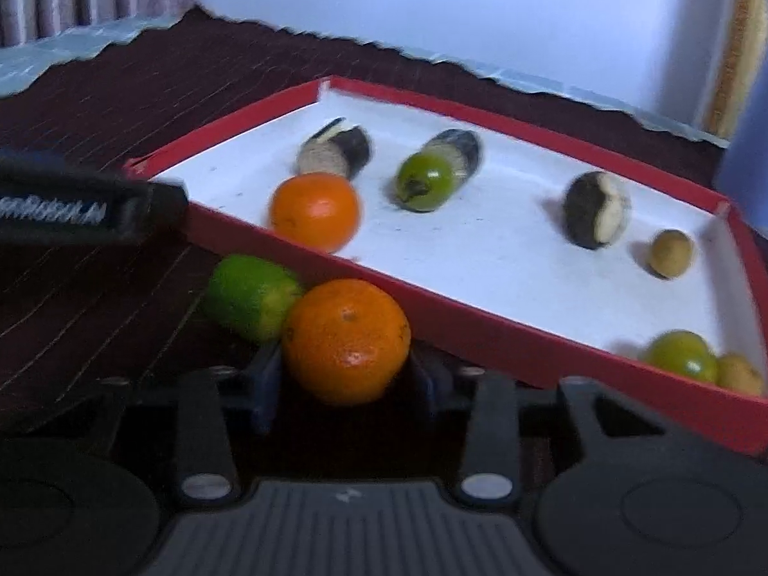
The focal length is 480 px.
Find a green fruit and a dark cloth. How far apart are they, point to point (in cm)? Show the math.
Green fruit: pixel (253, 297), depth: about 15.9 cm
Dark cloth: pixel (62, 319), depth: about 17.6 cm
Offset in the image plane: about 9.1 cm
Depth offset = 17.6 - 15.9 = 1.7 cm
Distance = sqrt(offset in the image plane^2 + depth offset^2) = sqrt(9.1^2 + 1.7^2) = 9.3 cm
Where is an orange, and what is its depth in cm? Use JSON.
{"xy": [347, 339], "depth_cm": 12.6}
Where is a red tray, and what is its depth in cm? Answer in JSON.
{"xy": [499, 332], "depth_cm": 15.6}
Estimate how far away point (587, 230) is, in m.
0.234
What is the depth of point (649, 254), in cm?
22.8
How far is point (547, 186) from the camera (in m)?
0.302
